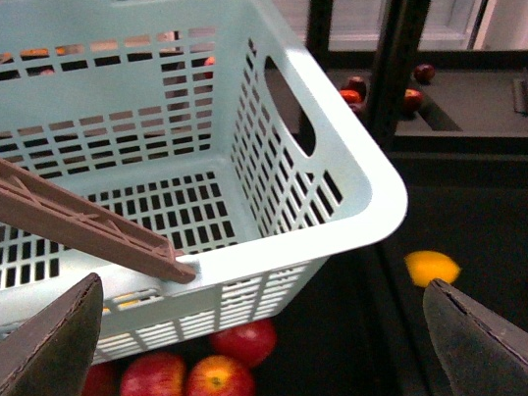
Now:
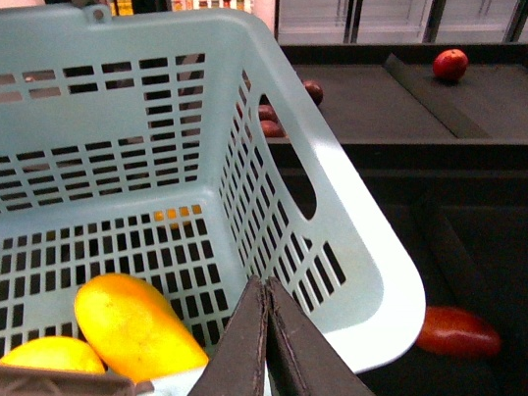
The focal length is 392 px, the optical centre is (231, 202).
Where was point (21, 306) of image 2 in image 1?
[56, 260]
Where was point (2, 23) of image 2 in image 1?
[39, 2]
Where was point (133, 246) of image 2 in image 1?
[154, 208]
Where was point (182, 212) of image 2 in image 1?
[197, 178]
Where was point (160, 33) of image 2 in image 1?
[175, 8]
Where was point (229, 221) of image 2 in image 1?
[240, 182]
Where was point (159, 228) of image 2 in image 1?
[177, 192]
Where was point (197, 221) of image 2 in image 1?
[212, 185]
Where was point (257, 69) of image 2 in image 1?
[262, 35]
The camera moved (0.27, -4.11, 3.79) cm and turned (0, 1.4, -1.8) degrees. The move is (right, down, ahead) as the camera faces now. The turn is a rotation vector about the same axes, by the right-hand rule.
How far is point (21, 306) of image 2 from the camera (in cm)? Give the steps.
Same point in image 1: (56, 260)
Lens distortion: small
Without the rotation = (56, 260) rotated by (0, -1.4, 1.8) degrees = (43, 255)
Shift in y = 255 - 306 = -51 px
Pixels from centre = 255 - 202 = 53 px
Depth = (focal length * move down - pixels from centre * move ahead) / shift = (392 * (-4.11) - 53 * 3.79) / (-51) = (-1611.12 - 200.87) / (-51) = -1811.99 / (-51) = 35.5 cm
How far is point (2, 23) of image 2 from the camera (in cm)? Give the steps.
Same point in image 1: (39, 2)
Lens distortion: small
Without the rotation = (39, 2) rotated by (0, -1.4, 1.8) degrees = (33, -7)
Shift in x = 33 - 2 = 31 px
Pixels from centre = 33 - 231 = -198 px
Depth = (focal length * move right - pixels from centre * move ahead) / shift = (392 * 0.27 - (-198) * 3.79) / 31 = (105.84 - (-750.42)) / 31 = 856.26 / 31 = 27.6 cm
